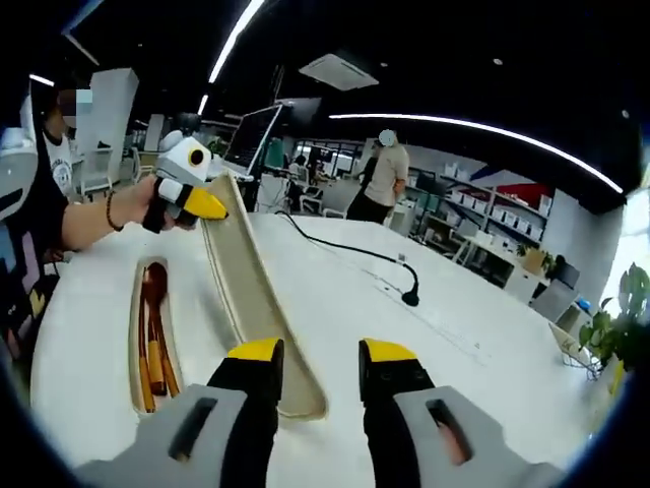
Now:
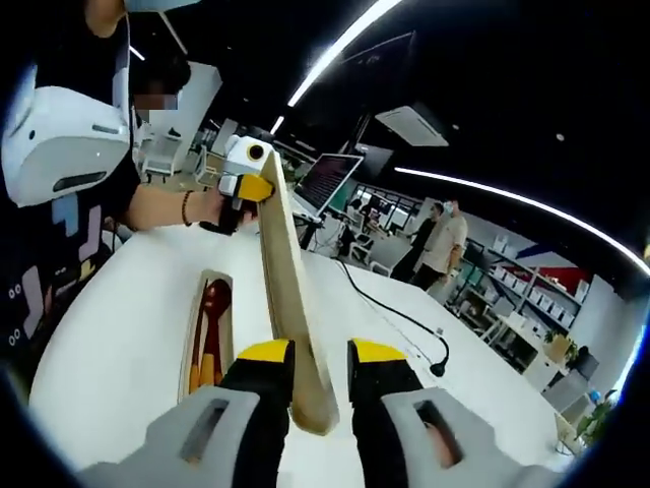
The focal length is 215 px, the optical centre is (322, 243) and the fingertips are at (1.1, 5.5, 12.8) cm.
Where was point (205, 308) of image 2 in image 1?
[145, 297]
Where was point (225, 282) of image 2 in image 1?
[161, 264]
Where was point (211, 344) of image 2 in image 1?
[155, 332]
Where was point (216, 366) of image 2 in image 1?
[162, 353]
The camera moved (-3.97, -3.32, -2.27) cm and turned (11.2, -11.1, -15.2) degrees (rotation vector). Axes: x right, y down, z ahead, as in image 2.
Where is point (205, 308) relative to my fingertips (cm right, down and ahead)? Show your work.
Same point in image 1: (145, 297)
Lens distortion: too large to triangulate
Depth by eye ~ 24.2 cm
Right of the camera ~ -15.3 cm
Down from the camera ~ 8.5 cm
Offset = (right, down, depth) - fingertips = (-15.3, 8.5, 24.2) - (1.1, 5.5, 12.8) = (-16.4, 3.0, 11.4) cm
Between the fingers? no
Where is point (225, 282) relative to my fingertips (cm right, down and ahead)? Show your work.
Same point in image 1: (161, 264)
Lens distortion: too large to triangulate
Depth by eye ~ 28.8 cm
Right of the camera ~ -14.1 cm
Down from the camera ~ 5.6 cm
Offset = (right, down, depth) - fingertips = (-14.1, 5.6, 28.8) - (1.1, 5.5, 12.8) = (-15.2, 0.1, 16.0) cm
Between the fingers? no
